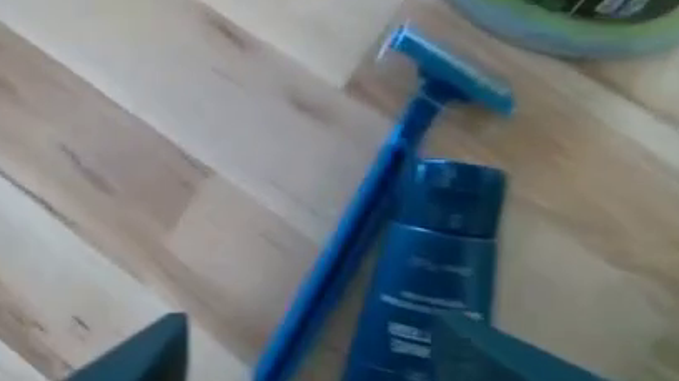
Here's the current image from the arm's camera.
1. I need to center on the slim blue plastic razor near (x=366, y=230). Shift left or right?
right
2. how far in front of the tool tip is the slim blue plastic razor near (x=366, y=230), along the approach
about 5.4 cm
